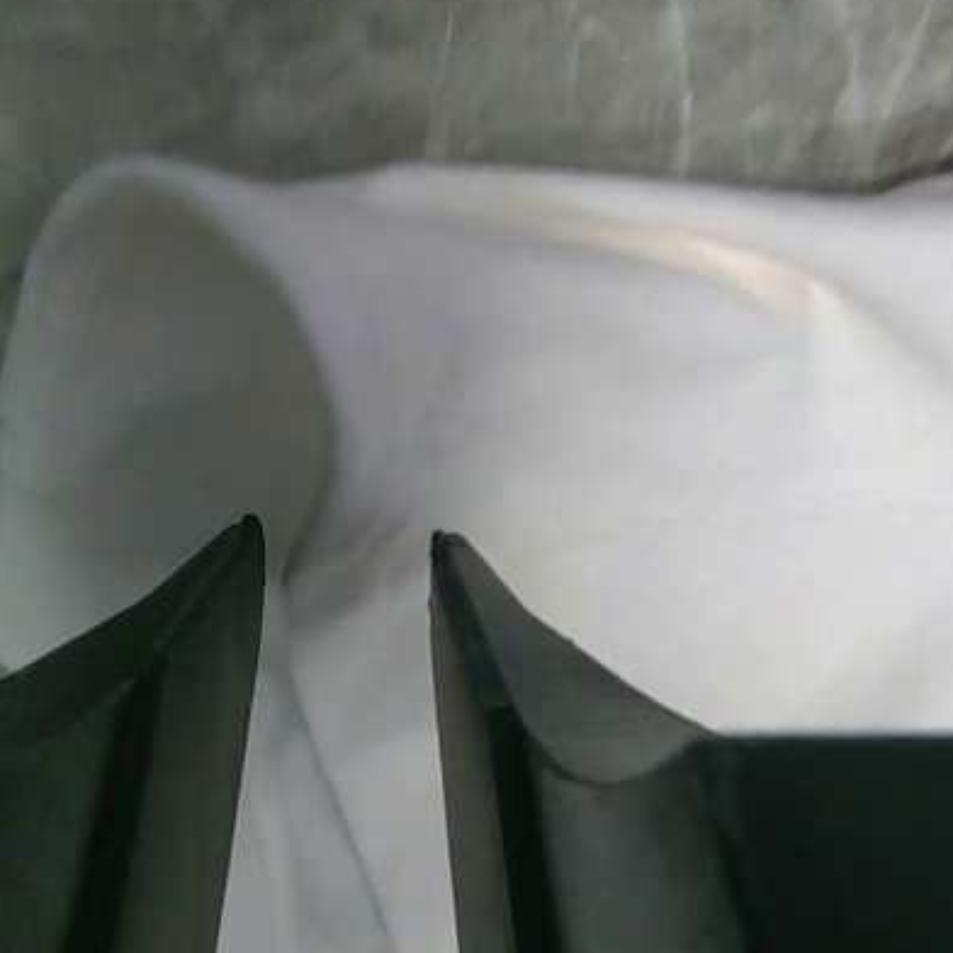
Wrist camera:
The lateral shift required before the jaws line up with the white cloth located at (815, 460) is 9.3 cm to the right.
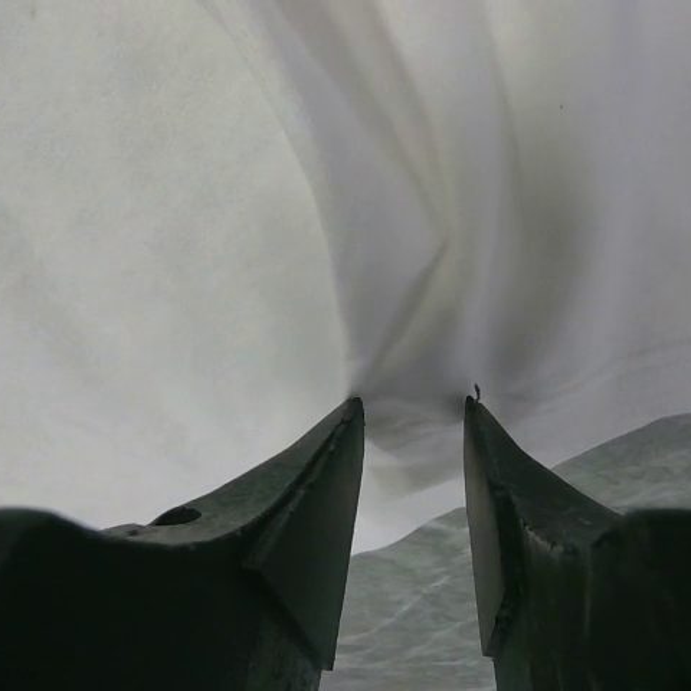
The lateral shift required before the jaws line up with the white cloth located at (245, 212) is 3.3 cm to the left.
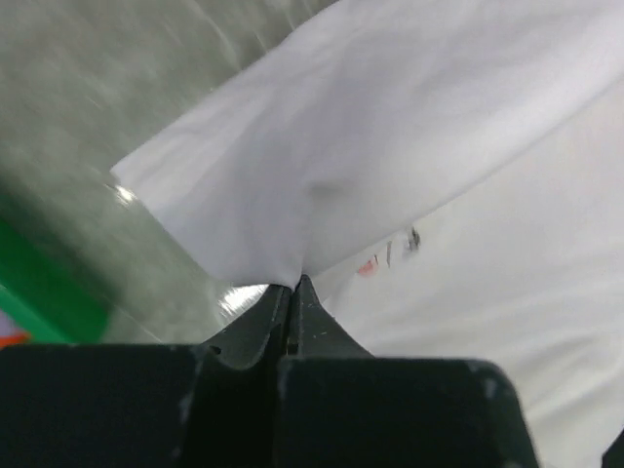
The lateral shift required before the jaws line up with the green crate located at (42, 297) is 13.6 cm to the left.
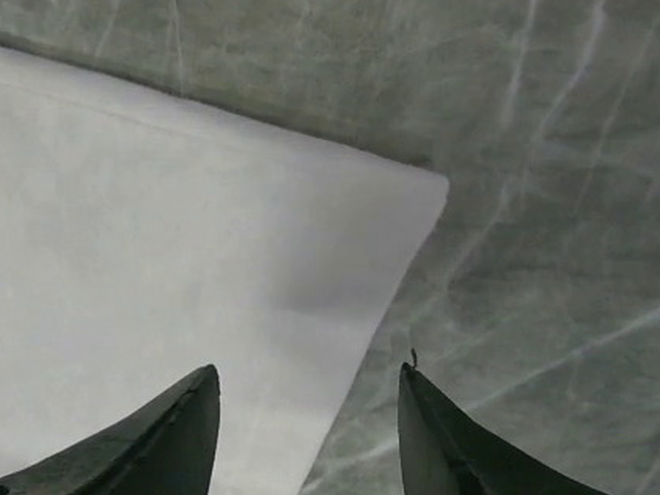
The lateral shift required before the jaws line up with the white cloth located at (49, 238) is 6.6 cm to the left.
